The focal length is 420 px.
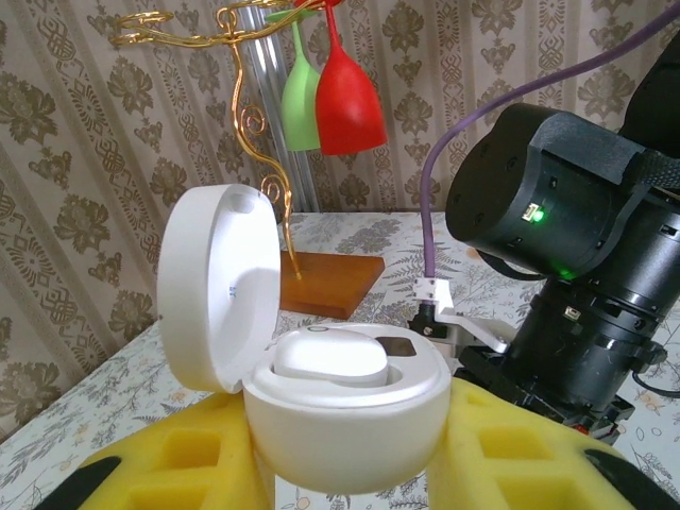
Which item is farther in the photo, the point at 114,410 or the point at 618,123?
the point at 618,123

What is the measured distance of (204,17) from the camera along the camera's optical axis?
652 mm

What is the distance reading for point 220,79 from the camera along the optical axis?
0.690 meters

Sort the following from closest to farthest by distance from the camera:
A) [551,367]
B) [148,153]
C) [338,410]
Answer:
[338,410] < [551,367] < [148,153]

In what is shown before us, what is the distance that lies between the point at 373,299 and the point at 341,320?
0.176 ft

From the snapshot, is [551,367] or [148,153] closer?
[551,367]

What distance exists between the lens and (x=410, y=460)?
0.219ft

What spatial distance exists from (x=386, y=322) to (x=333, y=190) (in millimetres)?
447

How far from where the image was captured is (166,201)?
606 mm

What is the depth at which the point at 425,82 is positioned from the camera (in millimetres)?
672

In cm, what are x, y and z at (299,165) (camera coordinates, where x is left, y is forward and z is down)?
(9.2, 85.4, -18.6)

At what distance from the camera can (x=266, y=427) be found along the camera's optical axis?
0.067 metres

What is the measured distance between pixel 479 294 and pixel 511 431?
1.424ft

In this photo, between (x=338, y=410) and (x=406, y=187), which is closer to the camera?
(x=338, y=410)

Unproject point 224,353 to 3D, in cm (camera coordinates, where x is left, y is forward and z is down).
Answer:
(2.2, 7.8, 1.8)

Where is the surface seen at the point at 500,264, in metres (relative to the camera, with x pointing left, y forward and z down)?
(-0.088, 0.230, 0.005)

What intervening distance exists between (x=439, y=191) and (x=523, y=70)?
23.5cm

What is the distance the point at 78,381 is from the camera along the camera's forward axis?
19.65 inches

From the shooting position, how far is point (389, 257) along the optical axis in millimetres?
605

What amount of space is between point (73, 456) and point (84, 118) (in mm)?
378

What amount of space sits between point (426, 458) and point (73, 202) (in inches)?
21.60

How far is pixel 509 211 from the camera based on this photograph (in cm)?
16.8

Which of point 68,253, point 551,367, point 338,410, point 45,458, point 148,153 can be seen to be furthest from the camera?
point 148,153
